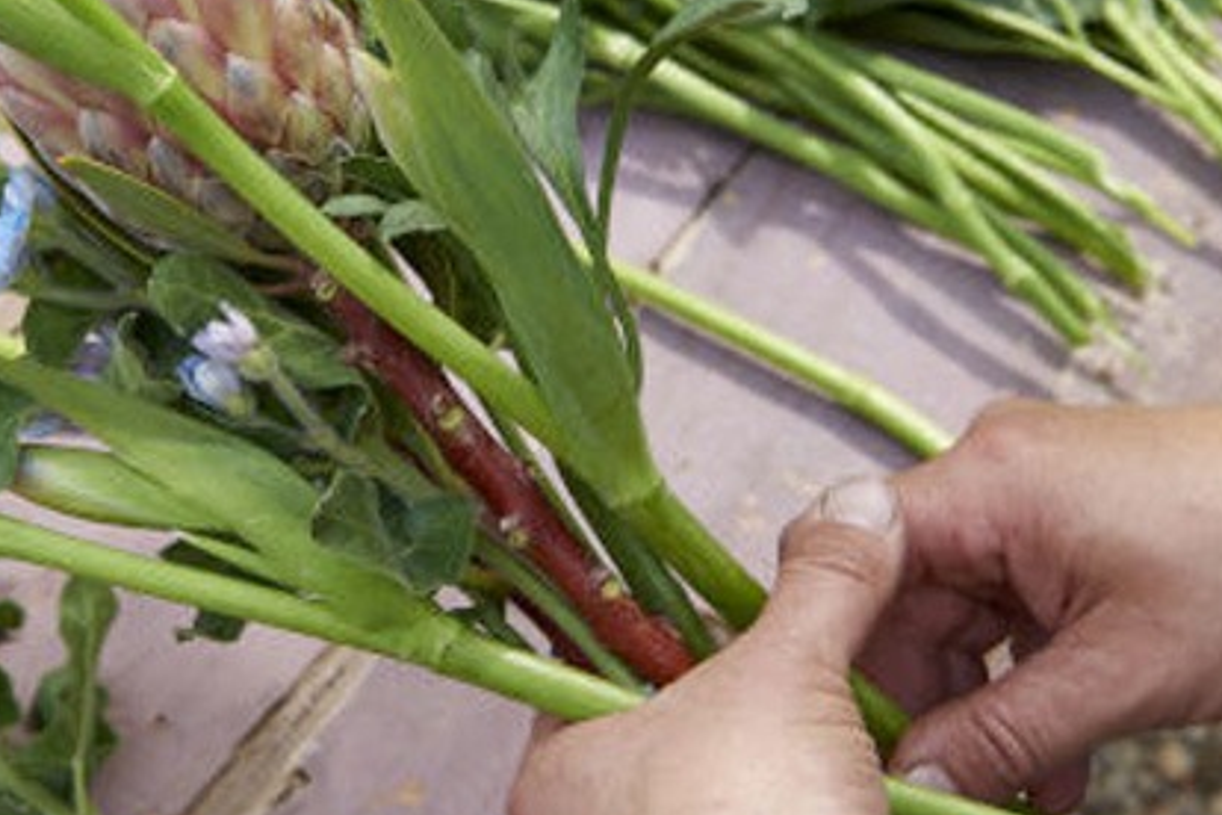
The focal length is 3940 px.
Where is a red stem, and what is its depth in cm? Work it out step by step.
Location: (512, 494)
Endpoints: (323, 282), (671, 680)
Apparent size = sqrt((671 - 323)^2 + (680 - 282)^2) = 529 px
Actual size: about 10.7 cm
Depth = focal length * actual size / apparent size = 3940 * 10.7 / 529 = 79.7 cm
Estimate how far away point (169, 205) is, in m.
0.747
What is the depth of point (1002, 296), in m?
0.982
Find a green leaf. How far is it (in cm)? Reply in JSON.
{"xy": [503, 234], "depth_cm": 75.1}
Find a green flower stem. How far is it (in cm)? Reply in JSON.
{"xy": [574, 689], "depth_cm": 78.8}
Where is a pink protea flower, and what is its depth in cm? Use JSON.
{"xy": [199, 19], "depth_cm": 73.5}
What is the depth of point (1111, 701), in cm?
81.5
